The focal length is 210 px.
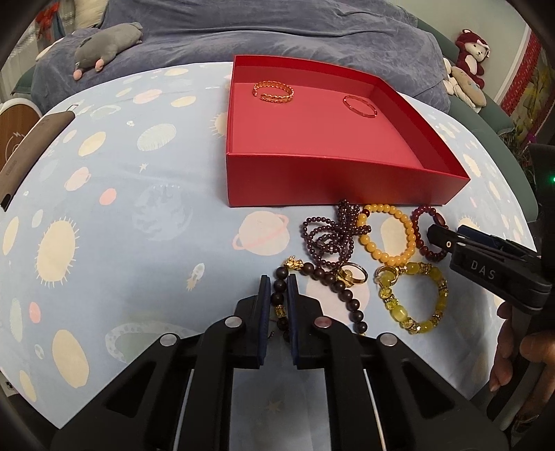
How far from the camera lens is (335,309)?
0.412 ft

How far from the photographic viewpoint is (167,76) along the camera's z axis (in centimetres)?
27.7

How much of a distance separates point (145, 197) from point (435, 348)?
0.878ft

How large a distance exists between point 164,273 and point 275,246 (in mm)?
78

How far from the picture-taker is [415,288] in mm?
142

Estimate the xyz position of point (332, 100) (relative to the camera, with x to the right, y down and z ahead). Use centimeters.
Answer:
(8.1, -18.5, 27.1)

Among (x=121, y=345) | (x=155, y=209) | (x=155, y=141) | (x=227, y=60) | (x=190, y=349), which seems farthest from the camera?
(x=227, y=60)

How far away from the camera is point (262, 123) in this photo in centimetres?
21.1

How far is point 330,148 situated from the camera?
20.5cm

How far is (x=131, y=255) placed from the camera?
0.410 ft

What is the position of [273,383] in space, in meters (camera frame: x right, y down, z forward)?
(-0.003, 0.091, 0.099)

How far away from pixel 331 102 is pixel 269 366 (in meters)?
0.32

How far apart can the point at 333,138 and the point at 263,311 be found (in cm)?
19.8

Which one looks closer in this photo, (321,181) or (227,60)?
(321,181)

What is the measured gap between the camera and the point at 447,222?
0.19m

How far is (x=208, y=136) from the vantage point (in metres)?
0.19

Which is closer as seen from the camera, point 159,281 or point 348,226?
point 159,281
